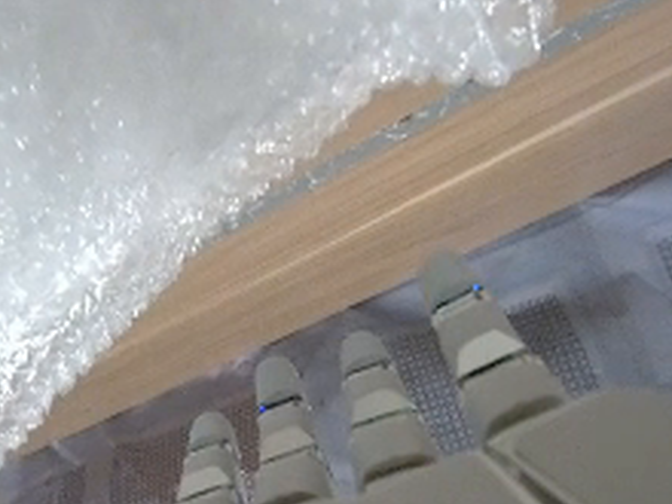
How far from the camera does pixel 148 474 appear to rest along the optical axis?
58.4 cm

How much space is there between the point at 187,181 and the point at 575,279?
0.420m

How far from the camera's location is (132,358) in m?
0.488

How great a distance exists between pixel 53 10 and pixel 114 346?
1.051 ft

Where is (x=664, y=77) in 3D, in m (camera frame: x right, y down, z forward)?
(0.161, -0.078, 0.407)

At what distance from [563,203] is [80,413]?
1.406 feet

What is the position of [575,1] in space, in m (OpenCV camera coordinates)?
(0.086, -0.084, 0.297)

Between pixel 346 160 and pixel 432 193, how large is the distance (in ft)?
0.337

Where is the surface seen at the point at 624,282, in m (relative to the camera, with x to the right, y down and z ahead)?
(0.207, 0.025, 0.567)

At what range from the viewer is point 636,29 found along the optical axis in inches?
13.35

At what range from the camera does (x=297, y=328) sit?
1.937ft

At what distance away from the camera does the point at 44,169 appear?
0.190m

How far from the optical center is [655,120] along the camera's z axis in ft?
1.519

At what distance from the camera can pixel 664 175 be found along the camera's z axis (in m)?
0.558

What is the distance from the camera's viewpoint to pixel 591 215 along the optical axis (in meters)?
0.583

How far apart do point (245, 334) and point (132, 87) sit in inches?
14.75

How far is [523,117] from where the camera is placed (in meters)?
0.375
